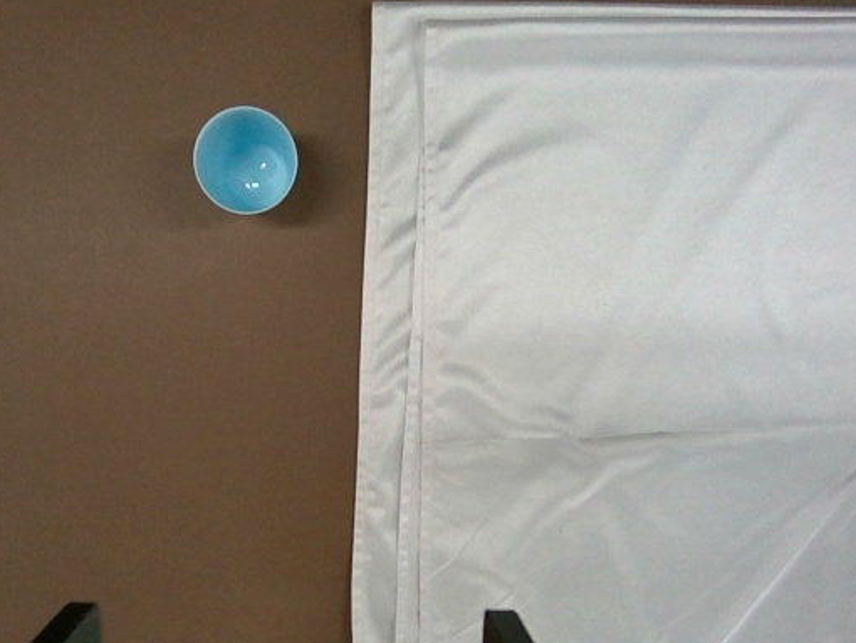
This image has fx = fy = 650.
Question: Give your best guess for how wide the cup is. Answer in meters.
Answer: ~0.080 metres.

